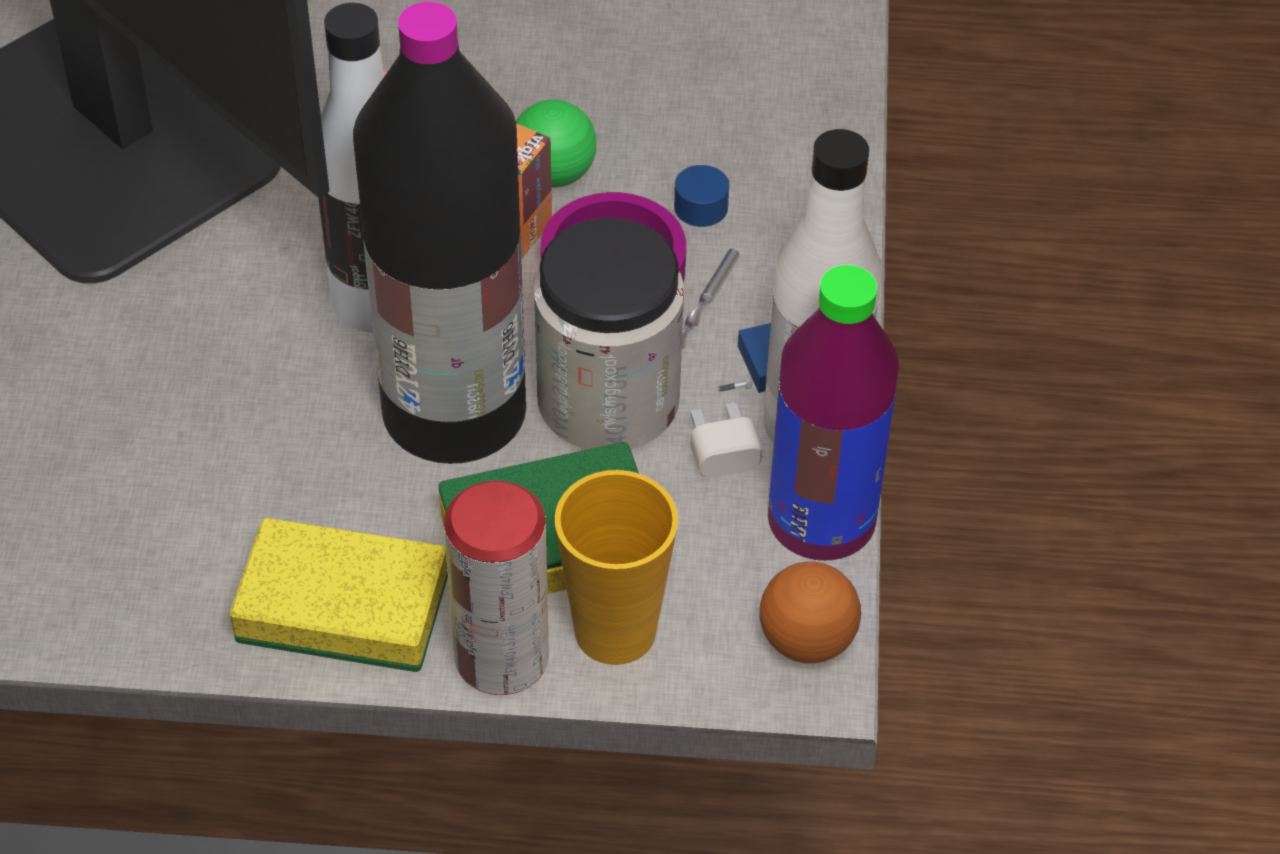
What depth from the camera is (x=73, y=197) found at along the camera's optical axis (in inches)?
63.87

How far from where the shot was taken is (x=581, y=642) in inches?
55.53

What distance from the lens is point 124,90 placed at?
161.8 cm

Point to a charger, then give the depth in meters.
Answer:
(725, 444), 1.482 meters

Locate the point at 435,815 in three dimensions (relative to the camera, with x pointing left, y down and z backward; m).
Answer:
(0.169, 0.320, -2.074)

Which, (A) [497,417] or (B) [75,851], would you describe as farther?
(A) [497,417]

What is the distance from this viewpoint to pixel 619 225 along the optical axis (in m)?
1.458

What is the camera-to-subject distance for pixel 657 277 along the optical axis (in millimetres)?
1433

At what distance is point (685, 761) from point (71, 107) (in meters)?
0.779

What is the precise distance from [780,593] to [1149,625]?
0.903 metres

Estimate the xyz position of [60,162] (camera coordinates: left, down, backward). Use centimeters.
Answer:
(37.8, -17.3, -164.2)

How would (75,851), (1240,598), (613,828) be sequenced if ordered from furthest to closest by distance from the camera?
(1240,598) > (613,828) > (75,851)

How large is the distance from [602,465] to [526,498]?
0.151 m

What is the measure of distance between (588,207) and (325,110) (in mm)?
218

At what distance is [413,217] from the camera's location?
1.339 meters

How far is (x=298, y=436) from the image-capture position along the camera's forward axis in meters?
1.513

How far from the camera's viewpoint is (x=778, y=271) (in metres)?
1.414
